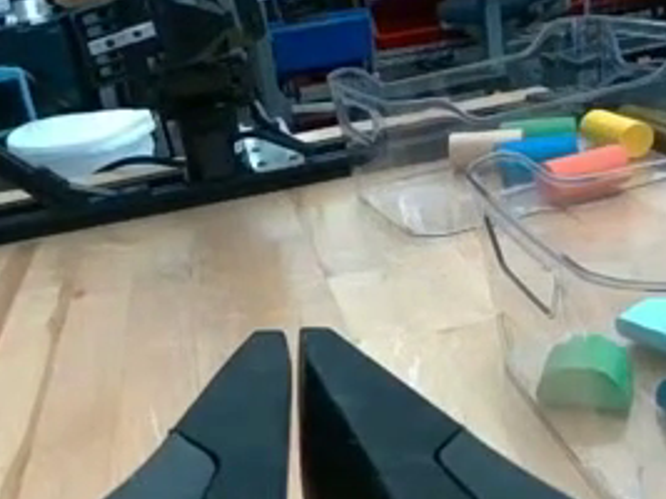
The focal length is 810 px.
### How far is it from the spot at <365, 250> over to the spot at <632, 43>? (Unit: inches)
12.5 in

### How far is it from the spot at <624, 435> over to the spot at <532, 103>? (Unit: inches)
19.5 in

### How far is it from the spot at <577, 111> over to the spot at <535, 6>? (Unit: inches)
116.5 in

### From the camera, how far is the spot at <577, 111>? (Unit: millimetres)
793 mm or so.

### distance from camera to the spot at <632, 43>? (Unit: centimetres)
Its depth is about 73.2 cm.

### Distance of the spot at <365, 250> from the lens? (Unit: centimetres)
Depth: 60.9 cm.

